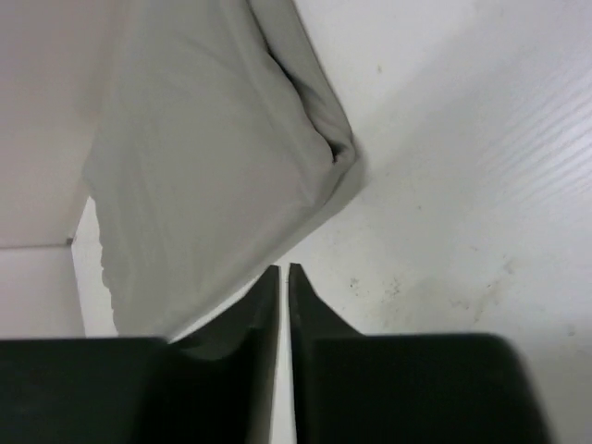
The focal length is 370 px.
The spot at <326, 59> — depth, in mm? That's 252 mm.
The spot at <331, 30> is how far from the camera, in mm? Roughly 249 mm.
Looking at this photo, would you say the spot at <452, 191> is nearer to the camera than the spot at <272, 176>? yes
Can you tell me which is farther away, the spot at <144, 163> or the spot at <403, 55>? I'd go with the spot at <144, 163>.
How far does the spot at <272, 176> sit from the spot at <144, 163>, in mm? Around 259 mm.
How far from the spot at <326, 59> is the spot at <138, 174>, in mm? Roughly 318 mm.
